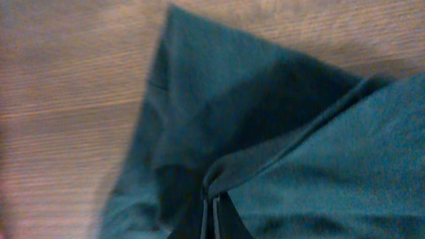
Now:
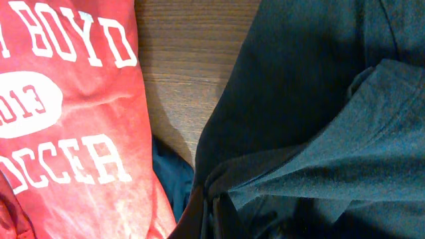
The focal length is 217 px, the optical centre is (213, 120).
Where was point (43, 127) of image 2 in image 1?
out of view
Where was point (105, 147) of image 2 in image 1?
out of view
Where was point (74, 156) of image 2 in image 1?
out of view
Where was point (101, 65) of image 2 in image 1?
out of view
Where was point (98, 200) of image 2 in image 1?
out of view
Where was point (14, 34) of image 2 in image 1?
out of view
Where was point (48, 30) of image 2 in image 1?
out of view
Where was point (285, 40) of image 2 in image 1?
[142, 200]
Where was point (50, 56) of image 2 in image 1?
out of view
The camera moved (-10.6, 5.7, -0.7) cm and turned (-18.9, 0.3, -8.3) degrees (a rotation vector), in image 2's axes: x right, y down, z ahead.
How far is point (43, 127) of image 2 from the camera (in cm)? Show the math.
In image 1: out of view, so can't triangulate
Estimated depth ~ 21.3 cm
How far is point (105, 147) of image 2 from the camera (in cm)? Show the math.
In image 1: out of view, so can't triangulate
Estimated depth ~ 19.2 cm
